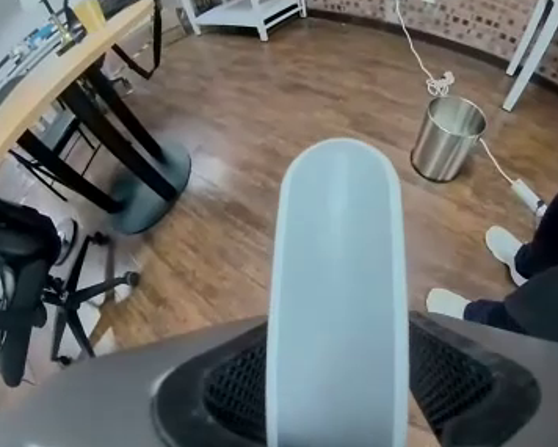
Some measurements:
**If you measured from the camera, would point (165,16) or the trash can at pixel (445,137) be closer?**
The trash can at pixel (445,137) is closest.

